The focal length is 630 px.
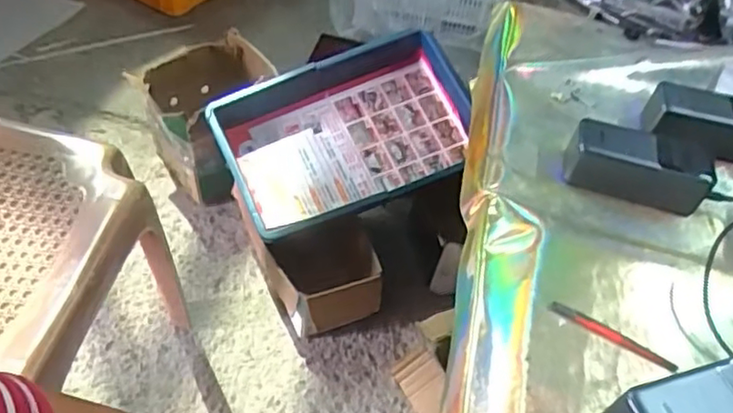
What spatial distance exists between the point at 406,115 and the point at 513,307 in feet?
2.146

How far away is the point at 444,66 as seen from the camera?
44.03 inches

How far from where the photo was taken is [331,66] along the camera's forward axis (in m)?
1.100

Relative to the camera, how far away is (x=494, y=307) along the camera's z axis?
1.726 ft

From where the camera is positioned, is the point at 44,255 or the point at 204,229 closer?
the point at 44,255

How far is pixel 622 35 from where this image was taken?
82.1 cm

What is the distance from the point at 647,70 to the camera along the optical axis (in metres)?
0.754

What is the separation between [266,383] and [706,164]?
0.698 m

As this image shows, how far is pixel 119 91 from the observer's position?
1.316 meters

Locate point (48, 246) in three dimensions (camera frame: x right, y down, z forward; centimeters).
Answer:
(-34.3, 4.4, 66.2)

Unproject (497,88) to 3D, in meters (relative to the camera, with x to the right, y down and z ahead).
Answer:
(0.148, -0.134, 0.723)

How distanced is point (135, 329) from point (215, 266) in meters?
0.178

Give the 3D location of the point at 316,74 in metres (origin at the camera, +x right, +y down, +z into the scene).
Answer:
(-0.087, -0.231, 1.098)

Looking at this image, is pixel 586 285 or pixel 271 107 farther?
pixel 271 107

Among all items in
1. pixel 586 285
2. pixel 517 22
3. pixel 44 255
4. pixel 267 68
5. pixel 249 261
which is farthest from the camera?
pixel 267 68

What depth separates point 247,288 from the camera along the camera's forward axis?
111.3 centimetres

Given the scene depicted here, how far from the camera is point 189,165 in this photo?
1.147 meters

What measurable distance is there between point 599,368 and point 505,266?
0.371ft

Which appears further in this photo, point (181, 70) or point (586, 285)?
point (181, 70)

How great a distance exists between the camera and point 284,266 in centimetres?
99.1

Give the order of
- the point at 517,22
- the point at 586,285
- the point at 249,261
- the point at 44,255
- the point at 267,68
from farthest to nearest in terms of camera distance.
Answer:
the point at 267,68
the point at 249,261
the point at 517,22
the point at 44,255
the point at 586,285

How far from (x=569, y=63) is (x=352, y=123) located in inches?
17.43

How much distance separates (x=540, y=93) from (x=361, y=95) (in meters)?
0.468
